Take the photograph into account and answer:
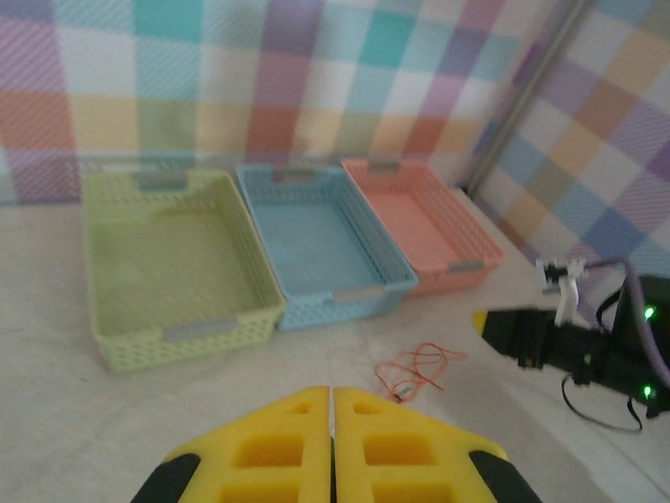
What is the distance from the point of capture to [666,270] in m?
0.714

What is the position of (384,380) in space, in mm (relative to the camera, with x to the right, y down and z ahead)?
(75, 173, 556)

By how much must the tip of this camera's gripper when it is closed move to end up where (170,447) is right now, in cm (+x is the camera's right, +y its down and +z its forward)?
(-16.7, 16.9, 33.4)

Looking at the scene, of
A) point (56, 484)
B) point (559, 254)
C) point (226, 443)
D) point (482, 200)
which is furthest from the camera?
point (482, 200)

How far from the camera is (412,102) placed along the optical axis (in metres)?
0.810

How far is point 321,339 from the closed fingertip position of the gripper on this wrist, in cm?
49.4

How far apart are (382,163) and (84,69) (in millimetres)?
520

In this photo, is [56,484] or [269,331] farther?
[269,331]

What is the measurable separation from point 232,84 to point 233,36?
71 millimetres

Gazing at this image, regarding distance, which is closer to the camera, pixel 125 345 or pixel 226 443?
pixel 226 443

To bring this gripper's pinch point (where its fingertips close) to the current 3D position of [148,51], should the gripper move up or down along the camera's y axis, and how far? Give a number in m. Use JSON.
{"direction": "up", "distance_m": 0.312}

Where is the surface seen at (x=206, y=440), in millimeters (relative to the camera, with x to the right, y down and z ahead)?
(-20, 31, 68)

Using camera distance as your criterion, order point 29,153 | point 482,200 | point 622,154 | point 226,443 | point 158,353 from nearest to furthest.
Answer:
1. point 226,443
2. point 158,353
3. point 29,153
4. point 622,154
5. point 482,200

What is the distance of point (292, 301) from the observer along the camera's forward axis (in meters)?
0.507

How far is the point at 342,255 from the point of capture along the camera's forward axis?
712 mm

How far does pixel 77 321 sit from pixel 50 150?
27.3 centimetres

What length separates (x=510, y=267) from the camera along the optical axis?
828 mm

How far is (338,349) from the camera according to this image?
0.573 m

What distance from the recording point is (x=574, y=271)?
17.34 inches

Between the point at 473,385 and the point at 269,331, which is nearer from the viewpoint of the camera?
the point at 269,331

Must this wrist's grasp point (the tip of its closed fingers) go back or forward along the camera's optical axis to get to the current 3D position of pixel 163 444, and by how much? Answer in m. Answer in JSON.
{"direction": "forward", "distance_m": 0.334}

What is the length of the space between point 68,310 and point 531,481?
0.613 meters

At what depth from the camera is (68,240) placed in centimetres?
58.4

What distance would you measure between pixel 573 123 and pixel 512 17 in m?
0.244

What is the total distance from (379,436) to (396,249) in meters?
0.573

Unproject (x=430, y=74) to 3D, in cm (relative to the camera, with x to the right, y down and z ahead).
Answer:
(19.4, -33.9, 78.1)

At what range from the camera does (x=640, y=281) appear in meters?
0.392
